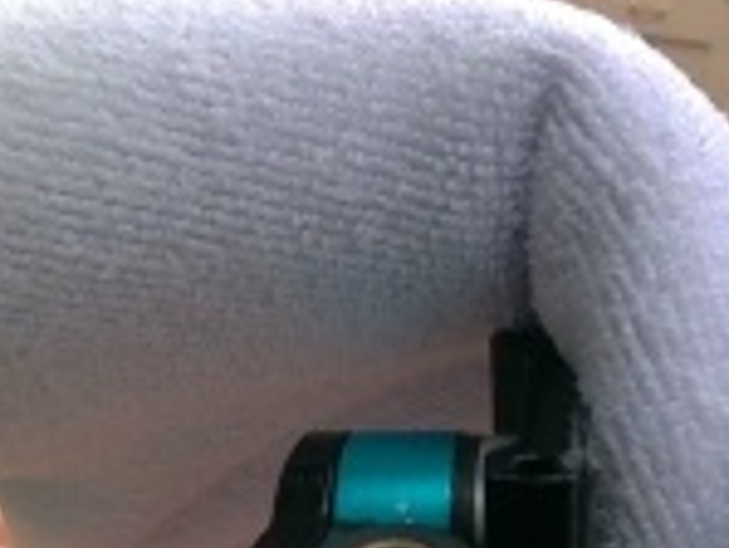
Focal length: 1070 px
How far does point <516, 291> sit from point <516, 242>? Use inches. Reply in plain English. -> Point <516, 291> lies at a distance from point <516, 242> of about 0.2 inches.
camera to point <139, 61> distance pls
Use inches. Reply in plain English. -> From where the picture was taken, point <139, 61> is about 3.8 inches away.
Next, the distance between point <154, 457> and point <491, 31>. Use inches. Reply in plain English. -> The straight-line distance between point <154, 457> and point <491, 31> is 2.1 inches.
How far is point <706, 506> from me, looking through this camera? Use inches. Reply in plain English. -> Point <706, 506> has a depth from the camera of 3.1 inches.
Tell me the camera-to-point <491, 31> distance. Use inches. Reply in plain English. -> From where the picture was taken, point <491, 31> is about 3.6 inches away.
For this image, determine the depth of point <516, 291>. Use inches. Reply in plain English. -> Point <516, 291> appears at a camera distance of 3.7 inches.
